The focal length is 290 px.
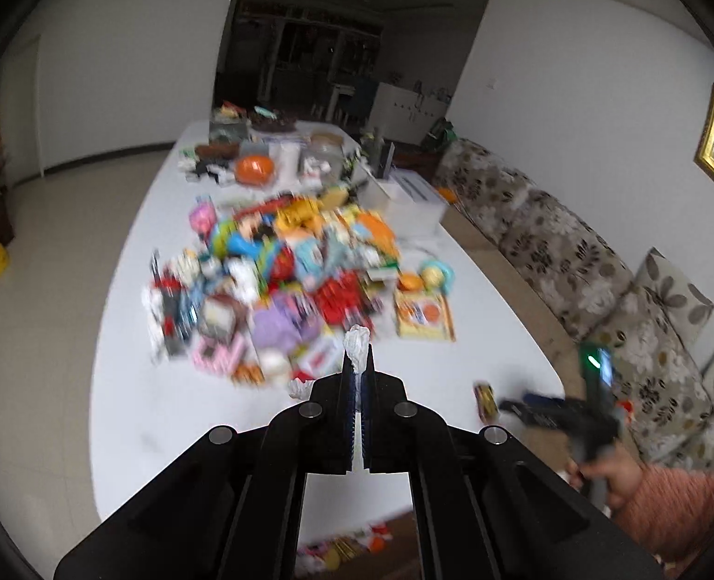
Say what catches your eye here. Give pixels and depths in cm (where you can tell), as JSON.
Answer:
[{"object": "small gold toy car", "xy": [485, 400], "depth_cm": 39.1}, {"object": "white table", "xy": [125, 394], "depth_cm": 25.9}, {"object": "crumpled white tissue", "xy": [356, 341]}, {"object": "floral sofa", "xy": [589, 273], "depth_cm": 110.7}]

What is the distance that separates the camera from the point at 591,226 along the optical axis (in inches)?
48.27

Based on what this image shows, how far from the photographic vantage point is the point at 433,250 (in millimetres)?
677

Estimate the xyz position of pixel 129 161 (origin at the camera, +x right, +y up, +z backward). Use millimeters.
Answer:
(-2450, 1371, -2100)

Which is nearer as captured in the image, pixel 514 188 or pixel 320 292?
pixel 320 292

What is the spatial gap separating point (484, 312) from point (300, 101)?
6.734 m

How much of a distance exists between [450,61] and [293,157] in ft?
14.095

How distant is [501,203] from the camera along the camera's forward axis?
5.223ft

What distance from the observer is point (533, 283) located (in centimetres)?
143.9

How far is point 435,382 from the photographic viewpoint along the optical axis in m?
0.406

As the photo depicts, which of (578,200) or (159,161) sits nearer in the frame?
(578,200)

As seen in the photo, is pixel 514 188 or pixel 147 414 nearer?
pixel 147 414

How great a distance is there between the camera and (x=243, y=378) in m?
0.320

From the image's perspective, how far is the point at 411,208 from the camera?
1.994 ft

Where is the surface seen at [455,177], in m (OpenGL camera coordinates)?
(0.725, 0.833, -1.909)

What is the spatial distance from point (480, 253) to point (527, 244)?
0.982ft

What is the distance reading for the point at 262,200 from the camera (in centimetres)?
64.0
